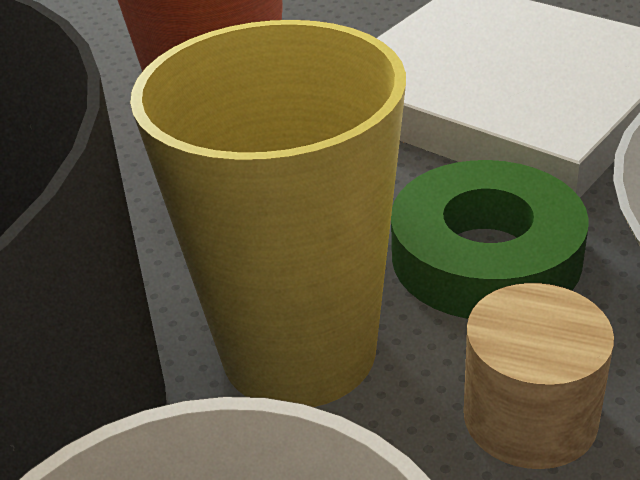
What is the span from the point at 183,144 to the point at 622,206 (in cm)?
14.7

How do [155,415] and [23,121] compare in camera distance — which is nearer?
[155,415]

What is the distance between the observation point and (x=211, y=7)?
34.5 centimetres

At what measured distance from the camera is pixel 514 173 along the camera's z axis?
1.171 feet

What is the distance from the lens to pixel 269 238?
24.5 cm

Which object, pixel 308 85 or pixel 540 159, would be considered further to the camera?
pixel 540 159

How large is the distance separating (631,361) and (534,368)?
6.4 cm

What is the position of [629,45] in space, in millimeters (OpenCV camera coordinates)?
(139, -87, 425)

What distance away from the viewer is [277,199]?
23.5cm

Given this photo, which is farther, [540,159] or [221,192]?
[540,159]

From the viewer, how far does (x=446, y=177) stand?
14.09 inches

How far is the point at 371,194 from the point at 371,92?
1.57 inches

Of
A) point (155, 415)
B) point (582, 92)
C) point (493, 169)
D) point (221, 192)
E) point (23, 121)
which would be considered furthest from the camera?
point (582, 92)

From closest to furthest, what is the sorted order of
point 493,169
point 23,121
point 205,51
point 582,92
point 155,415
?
point 155,415
point 205,51
point 23,121
point 493,169
point 582,92

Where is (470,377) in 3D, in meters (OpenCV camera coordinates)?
(0.043, 0.040, 0.273)

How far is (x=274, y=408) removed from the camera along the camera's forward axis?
0.174m

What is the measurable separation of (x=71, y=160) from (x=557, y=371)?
13.8cm

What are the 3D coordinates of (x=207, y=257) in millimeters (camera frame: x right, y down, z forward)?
(-31, 5, 259)

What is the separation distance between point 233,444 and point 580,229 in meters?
0.188

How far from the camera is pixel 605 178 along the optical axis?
38.3 centimetres

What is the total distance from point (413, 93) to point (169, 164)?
7.42 inches

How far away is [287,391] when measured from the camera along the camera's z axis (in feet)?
0.958

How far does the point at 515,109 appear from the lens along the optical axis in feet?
1.279
